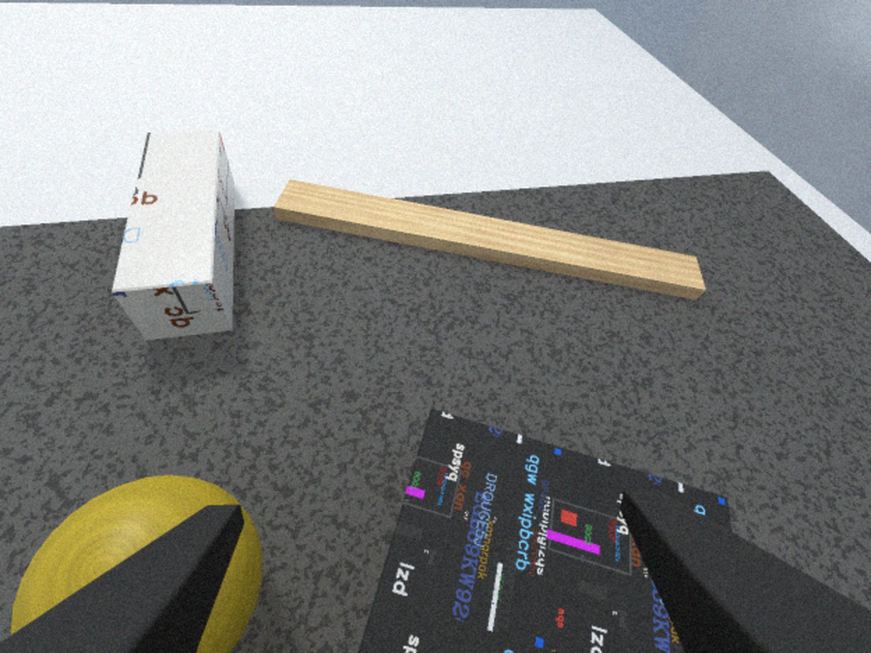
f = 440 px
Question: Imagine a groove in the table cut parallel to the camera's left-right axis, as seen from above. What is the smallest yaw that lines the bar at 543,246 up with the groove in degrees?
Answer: 8

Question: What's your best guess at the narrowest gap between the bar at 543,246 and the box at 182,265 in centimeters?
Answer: 2.2

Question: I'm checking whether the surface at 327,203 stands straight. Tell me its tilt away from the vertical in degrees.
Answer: 90

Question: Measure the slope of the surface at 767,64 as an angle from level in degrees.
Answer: 90

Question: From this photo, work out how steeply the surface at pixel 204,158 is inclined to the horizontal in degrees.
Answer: 0

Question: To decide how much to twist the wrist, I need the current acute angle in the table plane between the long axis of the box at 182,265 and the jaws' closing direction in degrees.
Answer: 78

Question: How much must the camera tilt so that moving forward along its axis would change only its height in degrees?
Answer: 37

